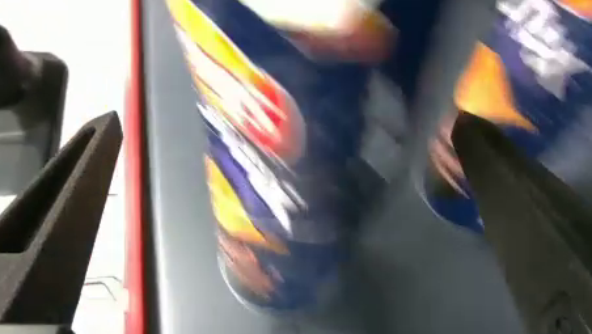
camera distance difference point (204, 246) vs point (527, 170): 14.6 centimetres
camera depth of point (507, 203): 10.3 centimetres
depth of point (155, 305): 23.1 centimetres
d(point (439, 215), point (527, 170)): 16.9 centimetres
point (160, 75) range from camera: 31.2 centimetres
point (204, 246)–point (555, 283) distance: 19.2 centimetres
nearest to cam (point (555, 283)|point (439, 215)): point (555, 283)
